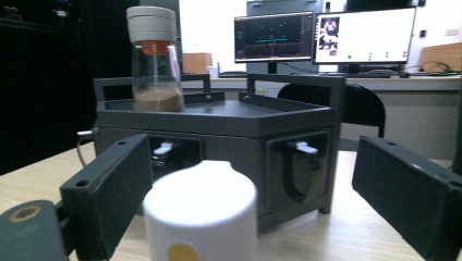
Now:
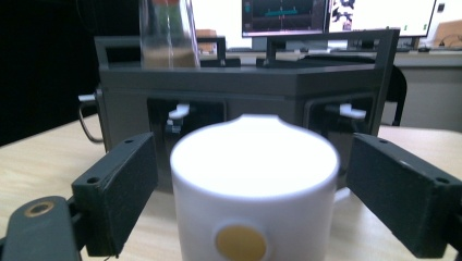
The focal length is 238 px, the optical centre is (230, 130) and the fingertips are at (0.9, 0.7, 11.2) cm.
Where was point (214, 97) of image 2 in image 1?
[192, 136]
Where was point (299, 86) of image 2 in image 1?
[260, 128]
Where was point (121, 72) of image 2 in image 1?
[116, 112]
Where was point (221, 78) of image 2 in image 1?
[199, 120]
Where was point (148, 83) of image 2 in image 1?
[138, 123]
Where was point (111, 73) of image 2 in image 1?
[107, 113]
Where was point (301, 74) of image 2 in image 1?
[262, 117]
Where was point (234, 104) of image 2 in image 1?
[210, 141]
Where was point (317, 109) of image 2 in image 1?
[279, 144]
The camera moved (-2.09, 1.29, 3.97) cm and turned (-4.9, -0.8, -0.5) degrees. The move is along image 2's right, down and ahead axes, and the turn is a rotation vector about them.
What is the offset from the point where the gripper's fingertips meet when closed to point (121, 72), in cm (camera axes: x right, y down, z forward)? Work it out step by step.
Match in image 1: (116, 112)
Lens distortion: small
With the camera's turn undone = (116, 112) rotated by (4.9, 0.8, 0.5) degrees = (119, 91)
Parallax in y = 91 − 72 = 19 px
Pixels from centre = 91 − 130 = -39 px
Depth = (focal length × move down − pixels from centre × move ahead) / parallax = (238 × 1.29 − (-39) × 3.97) / 19 = (307.02 − (-154.83)) / 19 = 461.85 / 19 = 24.3 cm
Right of the camera = (x − centre x) × depth / focal length = (121 − 230) × 24.3 / 238 = -11.1 cm
Down from the camera = (y − centre y) × depth / focal length = (72 − 130) × 24.3 / 238 = -5.9 cm
Offset = (right, down, depth) − fingertips = (-11.1, -5.9, 24.3) − (0.9, 0.7, 11.2) = (-12.0, -6.6, 13.1) cm
Between the fingers? no
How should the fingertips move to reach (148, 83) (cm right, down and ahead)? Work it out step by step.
Match in image 1: (138, 123)
Lens distortion: small
With the camera's turn undone = (138, 123) rotated by (4.9, 0.8, 0.5) degrees = (141, 102)
Parallax in y = 102 − 83 = 19 px
Pixels from centre = 102 − 130 = -28 px
Depth = (focal length × move down − pixels from centre × move ahead) / parallax = (238 × 1.29 − (-28) × 3.97) / 19 = (307.02 − (-111.16)) / 19 = 418.18 / 19 = 22.0 cm
Right of the camera = (x − centre x) × depth / focal length = (148 − 230) × 22.0 / 238 = -7.6 cm
Down from the camera = (y − centre y) × depth / focal length = (83 − 130) × 22.0 / 238 = -4.3 cm
Offset = (right, down, depth) − fingertips = (-7.6, -4.3, 22.0) − (0.9, 0.7, 11.2) = (-8.5, -5.0, 10.8) cm
Between the fingers? no
